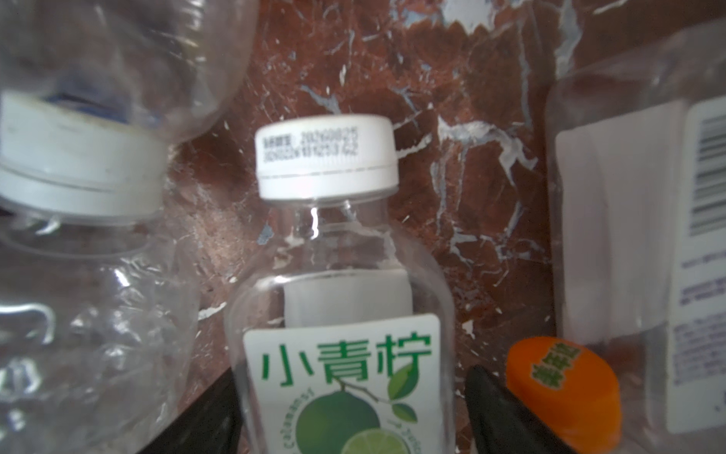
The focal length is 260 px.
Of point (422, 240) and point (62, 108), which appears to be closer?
point (62, 108)

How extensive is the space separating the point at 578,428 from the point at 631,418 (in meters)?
0.031

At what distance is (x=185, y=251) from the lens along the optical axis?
0.338ft

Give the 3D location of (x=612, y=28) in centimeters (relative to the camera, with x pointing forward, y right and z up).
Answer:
(9.6, 8.8, 6.6)

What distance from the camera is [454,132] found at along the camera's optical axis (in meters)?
0.100

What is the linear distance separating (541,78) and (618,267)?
2.59 inches

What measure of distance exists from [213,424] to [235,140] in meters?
0.085

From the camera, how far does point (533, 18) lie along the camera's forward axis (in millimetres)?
93

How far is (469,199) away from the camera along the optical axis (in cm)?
10.7

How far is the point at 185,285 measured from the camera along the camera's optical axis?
0.348ft

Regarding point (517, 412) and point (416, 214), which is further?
point (416, 214)

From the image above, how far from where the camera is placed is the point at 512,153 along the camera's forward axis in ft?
0.340

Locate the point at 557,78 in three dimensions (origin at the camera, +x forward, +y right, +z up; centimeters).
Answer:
(9.9, 7.1, 5.1)

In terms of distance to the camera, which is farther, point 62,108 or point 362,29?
point 362,29

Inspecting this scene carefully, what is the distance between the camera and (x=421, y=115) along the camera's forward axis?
0.098 metres

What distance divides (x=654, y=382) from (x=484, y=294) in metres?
0.053

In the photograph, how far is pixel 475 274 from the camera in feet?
0.375
